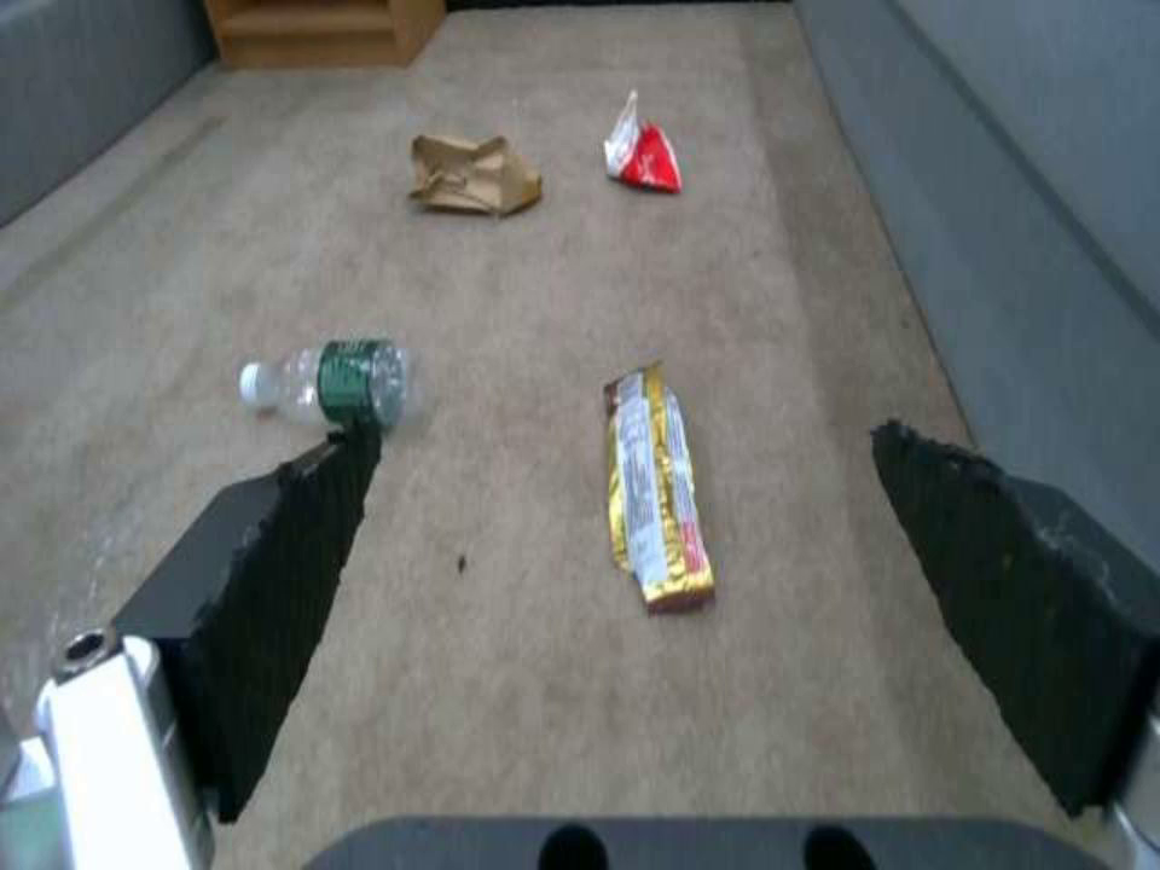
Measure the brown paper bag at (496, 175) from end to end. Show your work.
Real span ≈ 16.8 cm
Edges: (416, 174), (541, 176)
Span in the image = sqrt((541 - 416)^2 + (176 - 174)^2) = 125 px
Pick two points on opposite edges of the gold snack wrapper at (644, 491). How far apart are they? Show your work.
Real span ≈ 6.9 cm
Edges: (609, 498), (692, 482)
Span in the image = sqrt((692 - 609)^2 + (498 - 482)^2) = 85 px
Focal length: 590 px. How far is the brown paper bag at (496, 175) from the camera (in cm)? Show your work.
Depth = focal length * real span / span in the image = 590 * 16.8 / 125 = 79.3 cm
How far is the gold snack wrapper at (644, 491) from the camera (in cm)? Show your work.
Depth = focal length * real span / span in the image = 590 * 6.9 / 85 = 47.9 cm
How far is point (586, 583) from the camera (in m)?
0.45
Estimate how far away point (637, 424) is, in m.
0.51
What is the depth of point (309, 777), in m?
0.37
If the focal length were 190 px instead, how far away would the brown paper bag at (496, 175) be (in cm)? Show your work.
Depth = focal length * real span / span in the image = 190 * 16.8 / 125 = 25.5 cm
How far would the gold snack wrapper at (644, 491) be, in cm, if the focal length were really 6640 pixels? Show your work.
Depth = focal length * real span / span in the image = 6640 * 6.9 / 85 = 539.0 cm
